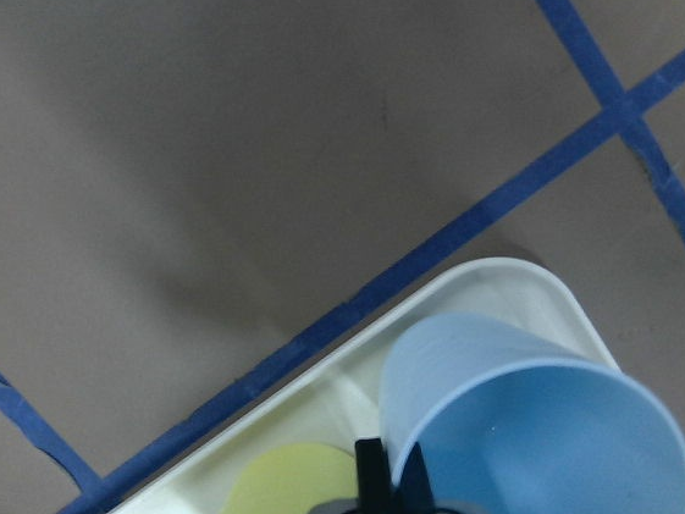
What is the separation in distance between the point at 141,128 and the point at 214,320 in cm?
7.1

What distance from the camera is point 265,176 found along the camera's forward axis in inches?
7.83

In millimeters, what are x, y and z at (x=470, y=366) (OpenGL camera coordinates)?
(33, -28, -143)

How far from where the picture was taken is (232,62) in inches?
7.54

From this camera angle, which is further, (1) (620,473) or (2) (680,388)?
(2) (680,388)

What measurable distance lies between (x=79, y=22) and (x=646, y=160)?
0.20 metres

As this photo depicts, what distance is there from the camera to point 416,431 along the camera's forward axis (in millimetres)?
134

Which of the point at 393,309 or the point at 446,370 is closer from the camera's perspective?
the point at 446,370

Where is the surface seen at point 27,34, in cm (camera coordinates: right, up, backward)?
(-10.2, 7.2, -18.5)

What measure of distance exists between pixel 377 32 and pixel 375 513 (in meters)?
0.15

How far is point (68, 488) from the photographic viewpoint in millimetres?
212

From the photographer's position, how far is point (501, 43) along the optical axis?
0.20 meters

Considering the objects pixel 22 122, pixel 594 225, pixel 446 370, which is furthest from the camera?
pixel 594 225

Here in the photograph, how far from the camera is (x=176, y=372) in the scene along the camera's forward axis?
0.21 m

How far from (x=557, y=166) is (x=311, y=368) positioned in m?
0.12

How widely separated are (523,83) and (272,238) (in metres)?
0.10

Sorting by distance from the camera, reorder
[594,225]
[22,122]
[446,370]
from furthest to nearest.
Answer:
[594,225] > [22,122] > [446,370]

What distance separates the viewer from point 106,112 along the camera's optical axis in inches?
7.52

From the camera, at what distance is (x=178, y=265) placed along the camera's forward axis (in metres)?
0.20

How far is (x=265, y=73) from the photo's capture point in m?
0.19

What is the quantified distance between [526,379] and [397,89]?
4.45 inches

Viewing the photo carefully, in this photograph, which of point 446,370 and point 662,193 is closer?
point 446,370

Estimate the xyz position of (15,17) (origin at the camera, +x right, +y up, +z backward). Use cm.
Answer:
(-10.5, 7.7, -18.4)
